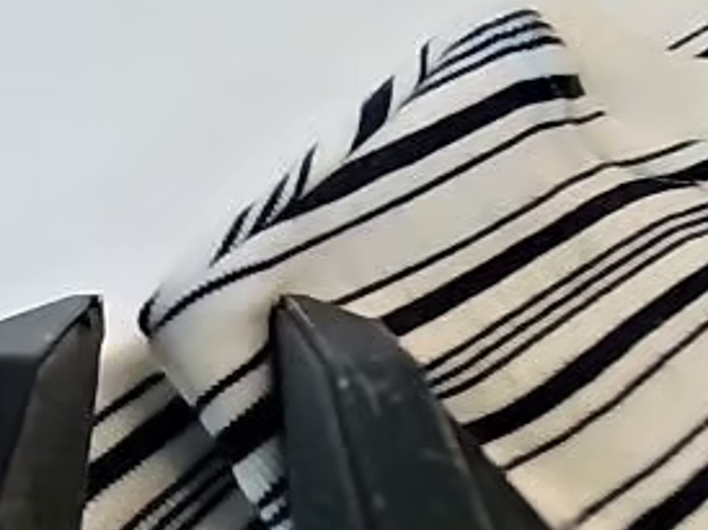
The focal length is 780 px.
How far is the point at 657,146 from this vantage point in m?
0.150

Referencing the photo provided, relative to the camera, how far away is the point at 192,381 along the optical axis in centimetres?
9.7

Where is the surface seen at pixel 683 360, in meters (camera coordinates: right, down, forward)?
(0.048, 0.014, 0.126)

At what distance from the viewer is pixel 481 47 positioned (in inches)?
5.62

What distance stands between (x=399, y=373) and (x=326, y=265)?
0.040 meters

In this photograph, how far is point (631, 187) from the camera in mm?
141

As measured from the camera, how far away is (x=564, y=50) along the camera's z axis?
0.150m

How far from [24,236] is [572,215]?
0.086 metres

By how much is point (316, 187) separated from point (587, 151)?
0.162ft

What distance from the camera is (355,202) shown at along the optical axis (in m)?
0.121

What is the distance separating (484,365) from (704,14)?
0.385 ft

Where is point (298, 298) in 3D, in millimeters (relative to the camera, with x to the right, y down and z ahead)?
(-7, 4, 91)

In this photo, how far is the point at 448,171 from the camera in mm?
128

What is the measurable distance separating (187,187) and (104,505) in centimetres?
5.1

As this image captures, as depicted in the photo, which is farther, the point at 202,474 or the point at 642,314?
the point at 642,314

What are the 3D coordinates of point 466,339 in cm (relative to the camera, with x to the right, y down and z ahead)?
(1.6, 1.1, 11.7)

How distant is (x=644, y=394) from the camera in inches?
4.79

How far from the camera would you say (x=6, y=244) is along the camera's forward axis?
0.111 m

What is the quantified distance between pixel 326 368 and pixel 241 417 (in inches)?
0.95
